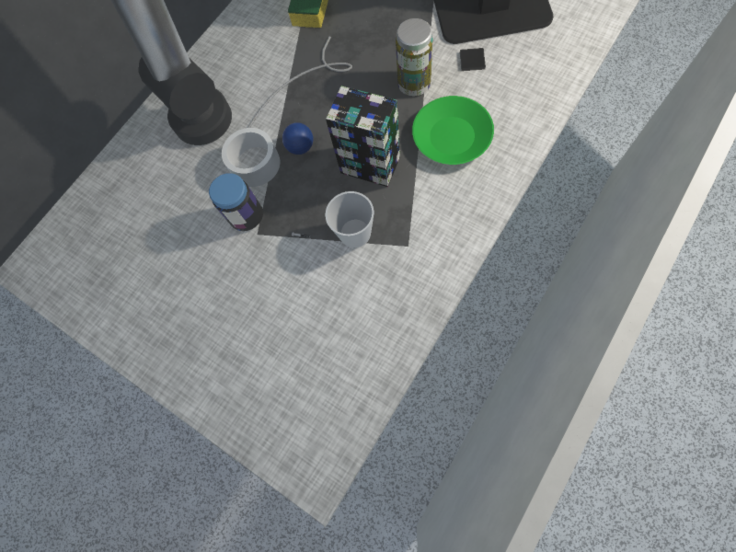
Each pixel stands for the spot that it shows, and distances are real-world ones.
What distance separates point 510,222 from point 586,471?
76.0 centimetres

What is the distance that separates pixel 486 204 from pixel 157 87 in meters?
0.60

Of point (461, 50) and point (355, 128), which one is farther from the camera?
point (461, 50)

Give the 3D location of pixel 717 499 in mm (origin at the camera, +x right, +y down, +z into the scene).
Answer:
(913, 584, 1277)

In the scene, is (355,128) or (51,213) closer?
(355,128)

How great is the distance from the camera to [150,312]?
2.783ft

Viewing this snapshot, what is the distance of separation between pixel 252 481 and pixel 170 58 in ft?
3.67

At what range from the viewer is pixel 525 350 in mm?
1134

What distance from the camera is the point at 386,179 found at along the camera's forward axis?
0.86 m

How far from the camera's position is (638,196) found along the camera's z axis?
804 millimetres

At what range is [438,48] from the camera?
3.195 feet

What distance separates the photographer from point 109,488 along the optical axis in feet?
4.68

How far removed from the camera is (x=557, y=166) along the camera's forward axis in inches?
63.97

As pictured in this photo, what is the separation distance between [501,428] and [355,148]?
1.752 feet

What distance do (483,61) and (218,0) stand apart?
668mm

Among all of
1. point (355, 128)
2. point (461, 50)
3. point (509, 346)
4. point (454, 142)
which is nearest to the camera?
point (355, 128)

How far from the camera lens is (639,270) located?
52.5 cm

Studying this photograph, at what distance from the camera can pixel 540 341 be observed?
0.98m

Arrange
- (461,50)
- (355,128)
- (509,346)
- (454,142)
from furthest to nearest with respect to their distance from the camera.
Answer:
(509,346) > (461,50) > (454,142) > (355,128)

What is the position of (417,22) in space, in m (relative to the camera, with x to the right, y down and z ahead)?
(0.084, -0.432, 0.833)

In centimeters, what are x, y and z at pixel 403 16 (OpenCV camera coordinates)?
(7.3, -53.7, 100.8)

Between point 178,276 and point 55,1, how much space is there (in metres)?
0.53
